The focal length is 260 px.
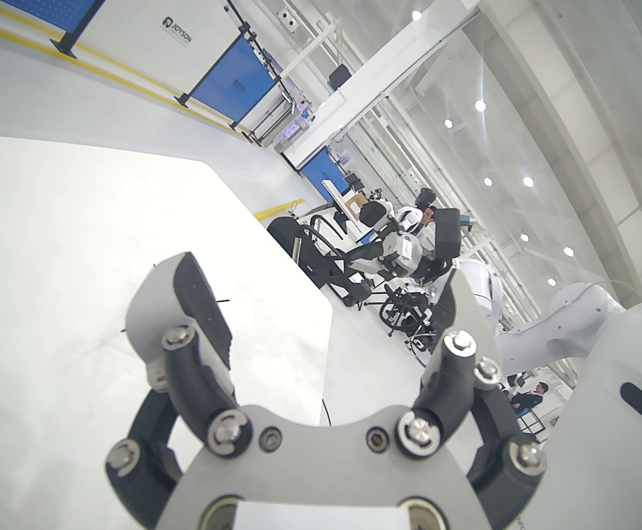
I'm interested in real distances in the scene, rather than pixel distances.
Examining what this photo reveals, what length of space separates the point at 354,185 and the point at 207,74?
3024mm

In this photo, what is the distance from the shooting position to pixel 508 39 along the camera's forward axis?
2.592m

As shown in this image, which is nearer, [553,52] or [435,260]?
[435,260]

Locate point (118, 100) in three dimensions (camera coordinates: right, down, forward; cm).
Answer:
(-164.4, -132.4, 194.6)

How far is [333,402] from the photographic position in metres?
1.871

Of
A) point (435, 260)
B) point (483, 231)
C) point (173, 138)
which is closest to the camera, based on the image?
point (435, 260)

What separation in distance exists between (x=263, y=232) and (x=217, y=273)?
0.315 metres

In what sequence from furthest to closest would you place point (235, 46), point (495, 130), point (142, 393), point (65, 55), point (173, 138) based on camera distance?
point (495, 130), point (235, 46), point (173, 138), point (65, 55), point (142, 393)

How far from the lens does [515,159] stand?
4.111 m

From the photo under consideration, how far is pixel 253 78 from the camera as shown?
3457 millimetres

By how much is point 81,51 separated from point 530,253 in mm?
7440

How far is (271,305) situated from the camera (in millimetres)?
552

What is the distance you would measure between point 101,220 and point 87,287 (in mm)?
117

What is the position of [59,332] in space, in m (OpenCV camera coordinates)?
(-0.243, 0.063, 0.227)

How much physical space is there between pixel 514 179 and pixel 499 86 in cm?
166.6

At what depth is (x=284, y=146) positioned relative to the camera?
16.714ft

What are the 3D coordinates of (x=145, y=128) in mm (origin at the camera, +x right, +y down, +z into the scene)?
(-1469, -1145, 2059)

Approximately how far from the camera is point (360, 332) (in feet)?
10.222

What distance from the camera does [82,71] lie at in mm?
1769

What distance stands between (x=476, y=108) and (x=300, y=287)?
4982mm

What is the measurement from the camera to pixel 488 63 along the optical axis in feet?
10.858

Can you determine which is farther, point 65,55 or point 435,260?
point 65,55

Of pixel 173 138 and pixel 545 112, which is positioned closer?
pixel 173 138
